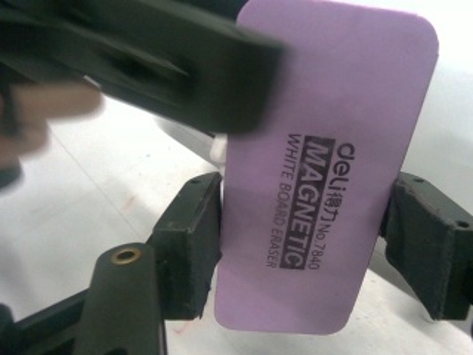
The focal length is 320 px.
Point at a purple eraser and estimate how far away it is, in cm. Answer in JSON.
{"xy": [312, 166], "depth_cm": 8.3}
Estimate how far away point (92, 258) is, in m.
0.220
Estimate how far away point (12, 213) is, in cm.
26.5
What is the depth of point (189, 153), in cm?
28.8
